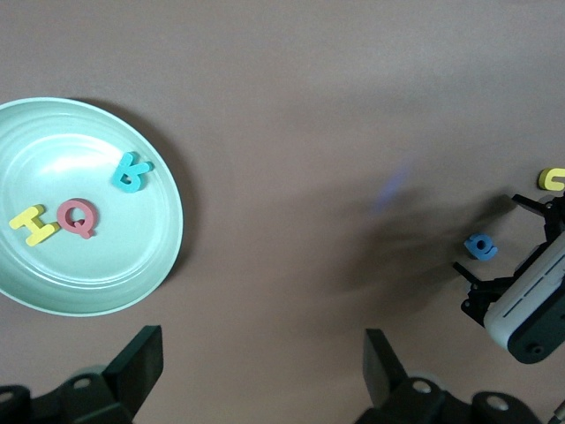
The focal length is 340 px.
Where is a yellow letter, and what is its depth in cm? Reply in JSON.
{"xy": [33, 224], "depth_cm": 31.1}
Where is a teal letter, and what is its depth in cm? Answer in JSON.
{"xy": [130, 173], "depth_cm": 30.5}
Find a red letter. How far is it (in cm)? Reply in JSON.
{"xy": [77, 217], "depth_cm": 31.8}
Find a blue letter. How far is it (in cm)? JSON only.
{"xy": [482, 246], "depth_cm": 36.7}
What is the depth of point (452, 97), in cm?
32.6
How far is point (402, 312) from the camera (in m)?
0.389
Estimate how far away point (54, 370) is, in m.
0.367
